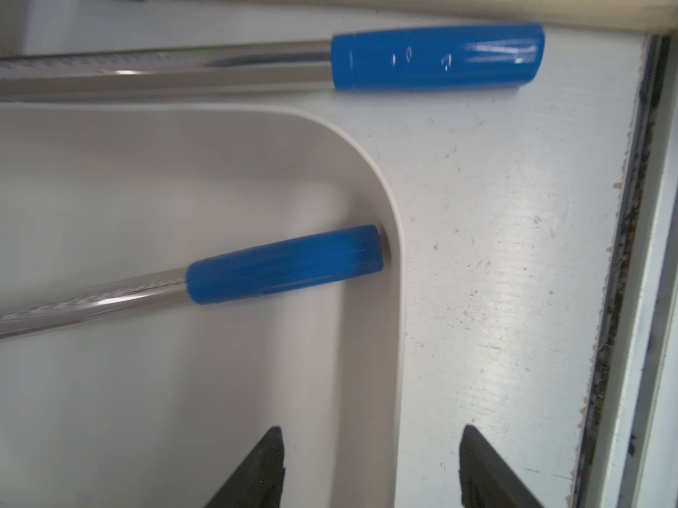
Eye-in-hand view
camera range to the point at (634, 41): 15.6 cm
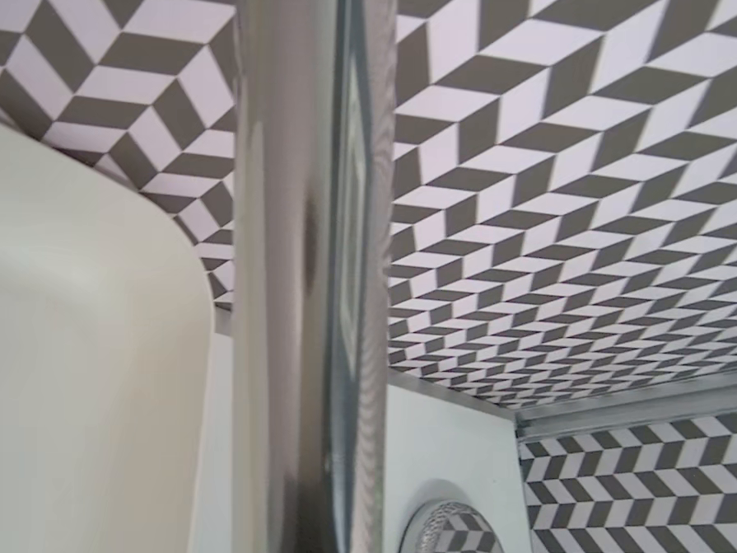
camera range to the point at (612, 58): 22.9 cm
